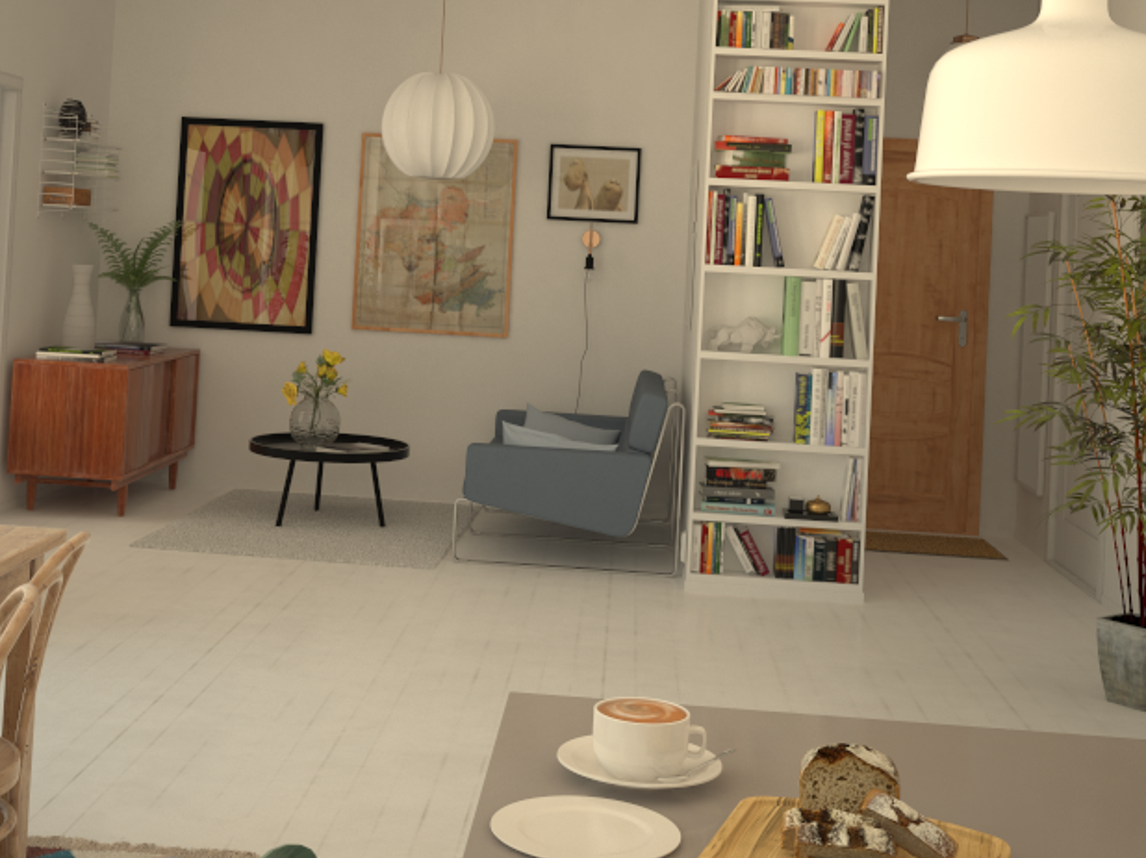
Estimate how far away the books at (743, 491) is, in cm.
681.8
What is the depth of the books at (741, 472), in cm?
682.1
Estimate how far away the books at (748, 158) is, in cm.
687.0
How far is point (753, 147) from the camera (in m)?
6.867
